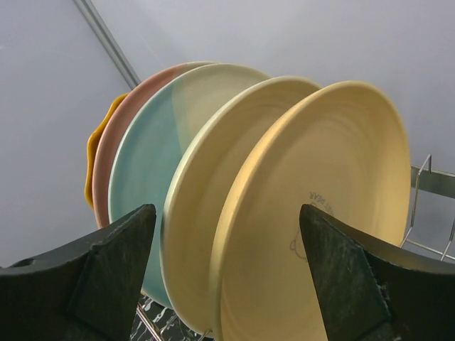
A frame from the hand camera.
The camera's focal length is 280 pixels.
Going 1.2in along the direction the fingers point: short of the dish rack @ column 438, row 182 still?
yes
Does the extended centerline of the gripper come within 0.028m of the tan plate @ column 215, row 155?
yes
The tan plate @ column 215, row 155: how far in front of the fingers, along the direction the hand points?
2.8cm
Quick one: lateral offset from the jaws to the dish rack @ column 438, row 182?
right: 18.4cm
